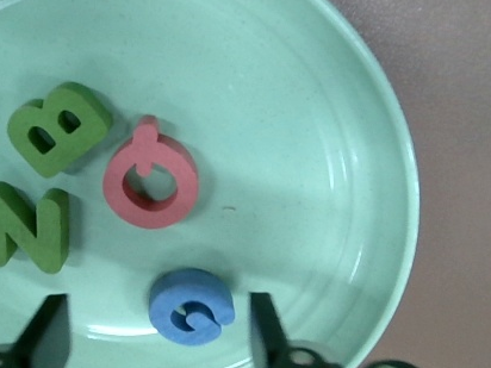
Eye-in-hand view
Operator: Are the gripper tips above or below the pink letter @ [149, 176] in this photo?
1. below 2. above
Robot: 1.
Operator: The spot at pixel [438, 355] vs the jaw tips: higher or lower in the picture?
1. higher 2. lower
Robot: 2.
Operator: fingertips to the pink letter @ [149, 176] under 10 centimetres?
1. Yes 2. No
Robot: 1.
